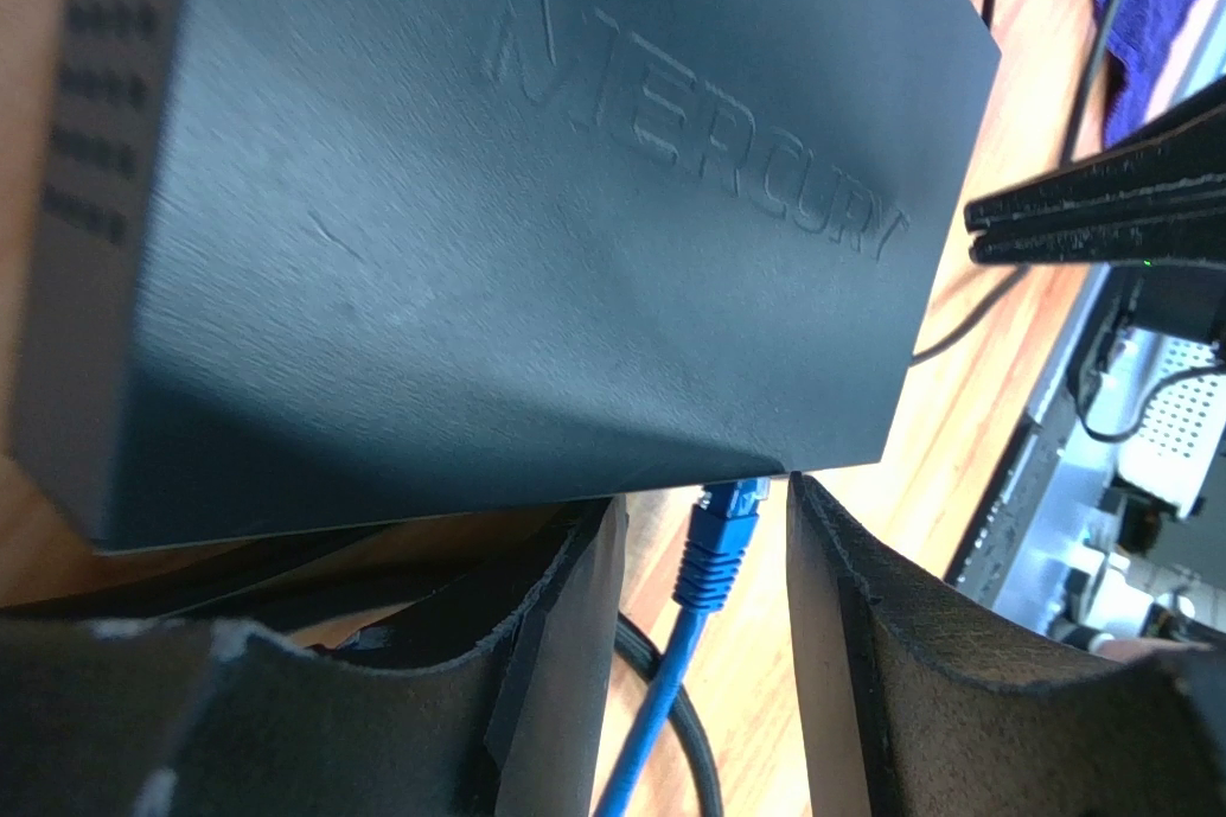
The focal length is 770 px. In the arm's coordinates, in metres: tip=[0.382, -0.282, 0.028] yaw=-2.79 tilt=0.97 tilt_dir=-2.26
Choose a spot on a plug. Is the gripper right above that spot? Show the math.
Plug: pixel (717, 541)
Where the gripper would land: (702, 495)
Offset right in the picture ≈ 0.004 m
Offset up in the picture ≈ -0.013 m
Picture right, in the arm's axes = (cos(yaw), sin(yaw)) = (cos(-2.79), sin(-2.79)) = (-0.939, -0.344)
Picture up, in the arm's axes = (-sin(yaw), cos(yaw)) = (0.344, -0.939)
Move = offset right * picture right + offset up * picture up = 0.004 * (-0.939, -0.344) + (-0.013) * (0.344, -0.939) = (-0.008, 0.011) m
New position = tip + move = (0.382, -0.282) + (-0.008, 0.011) = (0.374, -0.271) m
Distance to move = sqrt((-0.008)^2 + 0.011^2) = 0.014 m
Lined up (within 0.02 m)? 0.014 < 0.02, so yes
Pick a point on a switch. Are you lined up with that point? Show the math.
Switch: pixel (471, 267)
Where the gripper would land: (702, 495)
Offset right in the picture ≈ -0.053 m
Offset up in the picture ≈ 0.059 m
Picture right, in the arm's axes = (cos(yaw), sin(yaw)) = (cos(-2.79), sin(-2.79)) = (-0.939, -0.344)
Picture up, in the arm's axes = (-sin(yaw), cos(yaw)) = (0.344, -0.939)
Move = offset right * picture right + offset up * picture up = -0.053 * (-0.939, -0.344) + 0.059 * (0.344, -0.939) = (0.070, -0.037) m
New position = tip + move = (0.382, -0.282) + (0.070, -0.037) = (0.452, -0.319) m
Distance to move = sqrt(0.070^2 + (-0.037)^2) = 0.079 m
Lined up (within 0.02 m)? 0.079 >= 0.02, so no
